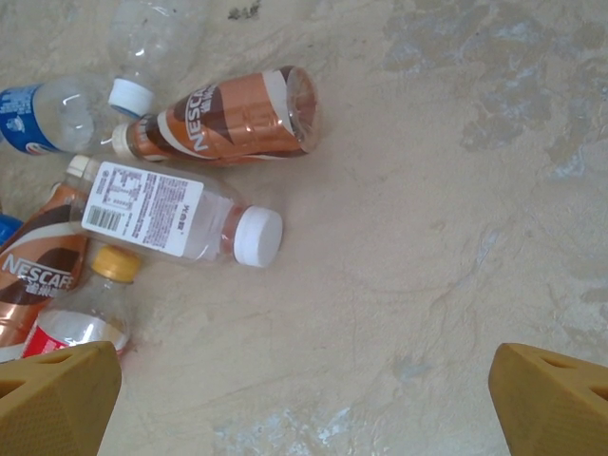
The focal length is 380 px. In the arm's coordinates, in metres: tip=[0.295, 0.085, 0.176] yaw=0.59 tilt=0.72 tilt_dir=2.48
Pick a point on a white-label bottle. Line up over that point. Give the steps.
White-label bottle: pixel (161, 218)
Going straight down, the gripper lands at: (373, 327)
Gap right in the picture ~ -0.136 m
Gap up in the picture ~ 0.072 m
Picture right, in the arm's axes = (cos(yaw), sin(yaw)) = (cos(0.59), sin(0.59)) = (0.831, 0.556)
Picture up, in the arm's axes = (-sin(yaw), cos(yaw)) = (-0.556, 0.831)
Move = gap right * picture right + gap up * picture up = -0.136 * (0.831, 0.556) + 0.072 * (-0.556, 0.831) = (-0.153, -0.016) m
Target = tip + move = (0.295, 0.085) + (-0.153, -0.016) = (0.142, 0.069) m
Distance to move = sqrt((-0.153)**2 + (-0.016)**2) = 0.154 m
Lined up already (within 0.02 m)? 0.154 >= 0.02, so no
